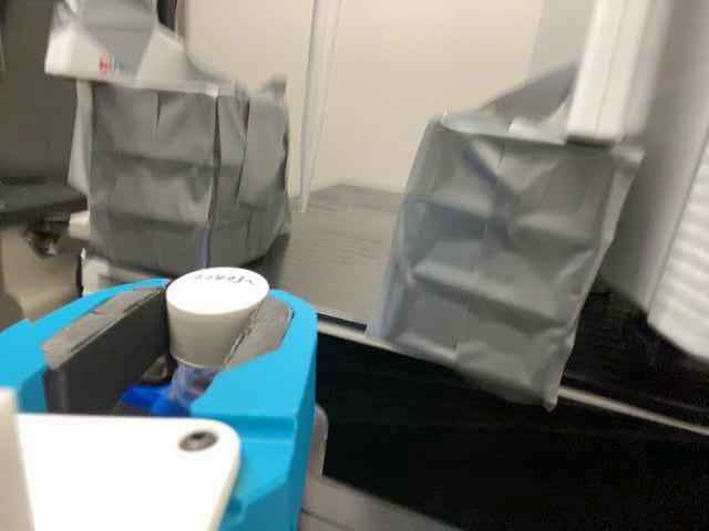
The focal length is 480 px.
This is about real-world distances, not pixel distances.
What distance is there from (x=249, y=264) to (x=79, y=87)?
0.154 m

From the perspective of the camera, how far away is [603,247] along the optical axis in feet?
0.649

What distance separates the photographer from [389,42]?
2.805 feet

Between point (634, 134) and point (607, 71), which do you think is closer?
point (607, 71)

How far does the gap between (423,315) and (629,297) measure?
0.318 feet

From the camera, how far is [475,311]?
22.4cm

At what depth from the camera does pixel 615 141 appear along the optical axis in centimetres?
18.0

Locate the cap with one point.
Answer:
[216,298]

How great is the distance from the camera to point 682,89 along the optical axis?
0.213 meters

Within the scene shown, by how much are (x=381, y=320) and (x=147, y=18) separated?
0.239 meters

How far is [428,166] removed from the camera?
21.2cm

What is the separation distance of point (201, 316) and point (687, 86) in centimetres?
22.1

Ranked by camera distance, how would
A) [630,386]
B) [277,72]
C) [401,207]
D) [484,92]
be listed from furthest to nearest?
[277,72] > [484,92] > [630,386] > [401,207]

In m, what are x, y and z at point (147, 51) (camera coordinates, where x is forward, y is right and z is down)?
(0.308, -0.130, -0.136)

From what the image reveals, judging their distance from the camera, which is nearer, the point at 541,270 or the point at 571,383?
the point at 541,270

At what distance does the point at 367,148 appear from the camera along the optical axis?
2.990 ft

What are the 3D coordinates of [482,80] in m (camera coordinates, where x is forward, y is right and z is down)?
(0.814, 0.214, -0.313)

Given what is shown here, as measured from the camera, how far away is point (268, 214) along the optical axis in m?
0.354
